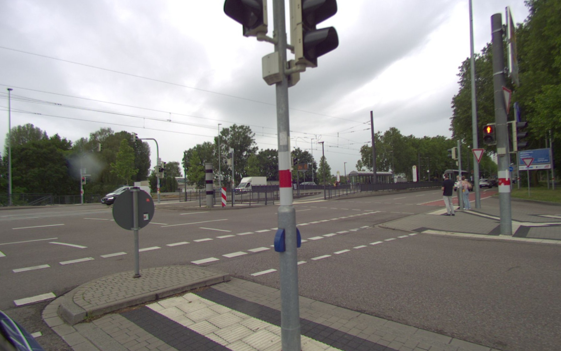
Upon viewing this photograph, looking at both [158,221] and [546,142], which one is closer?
[158,221]

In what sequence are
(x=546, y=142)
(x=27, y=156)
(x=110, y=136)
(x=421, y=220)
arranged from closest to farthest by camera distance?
(x=421, y=220), (x=546, y=142), (x=27, y=156), (x=110, y=136)

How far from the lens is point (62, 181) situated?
6560 centimetres

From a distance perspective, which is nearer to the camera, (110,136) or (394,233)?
(394,233)

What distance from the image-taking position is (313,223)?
11875 millimetres

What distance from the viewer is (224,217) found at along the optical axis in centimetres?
1448

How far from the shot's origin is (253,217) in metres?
14.4

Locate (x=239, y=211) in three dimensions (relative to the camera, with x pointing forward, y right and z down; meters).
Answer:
(17.58, -2.24, 1.91)

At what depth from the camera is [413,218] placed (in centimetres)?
1292

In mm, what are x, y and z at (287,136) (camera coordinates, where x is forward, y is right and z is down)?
(42589, 981, -4986)

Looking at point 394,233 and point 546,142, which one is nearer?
point 394,233

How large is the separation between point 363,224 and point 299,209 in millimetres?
7078

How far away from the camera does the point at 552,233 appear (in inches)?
376

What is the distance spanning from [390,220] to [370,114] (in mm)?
24672

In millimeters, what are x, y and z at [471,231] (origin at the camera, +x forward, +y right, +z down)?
(10067, 5921, 1692)

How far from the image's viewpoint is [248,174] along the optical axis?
6503 cm

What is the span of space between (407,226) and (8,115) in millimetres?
41382

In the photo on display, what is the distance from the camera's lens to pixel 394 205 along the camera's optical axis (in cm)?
2135

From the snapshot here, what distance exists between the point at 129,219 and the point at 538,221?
1660cm

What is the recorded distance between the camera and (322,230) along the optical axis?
10.3m

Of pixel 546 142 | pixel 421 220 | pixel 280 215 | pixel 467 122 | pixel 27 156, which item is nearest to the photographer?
pixel 421 220

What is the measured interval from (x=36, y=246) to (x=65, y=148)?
80.6 meters

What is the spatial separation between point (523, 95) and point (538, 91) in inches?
66.5
